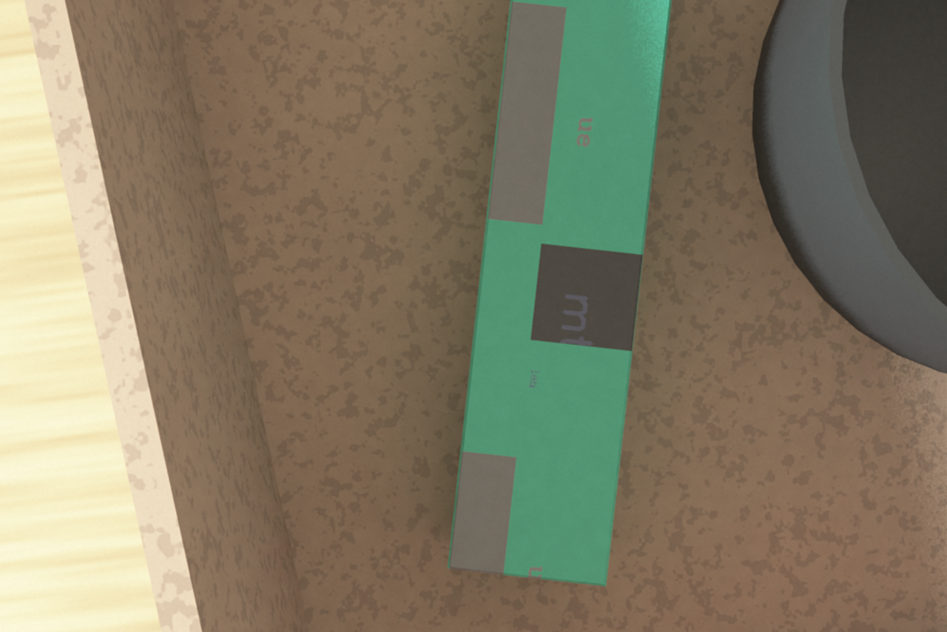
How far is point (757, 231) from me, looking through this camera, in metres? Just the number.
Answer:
0.38
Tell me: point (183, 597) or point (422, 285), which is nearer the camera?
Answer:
point (183, 597)
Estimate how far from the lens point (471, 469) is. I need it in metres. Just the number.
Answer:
0.35
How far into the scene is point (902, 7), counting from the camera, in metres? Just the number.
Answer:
0.38
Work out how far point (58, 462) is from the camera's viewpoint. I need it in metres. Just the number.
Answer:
0.39
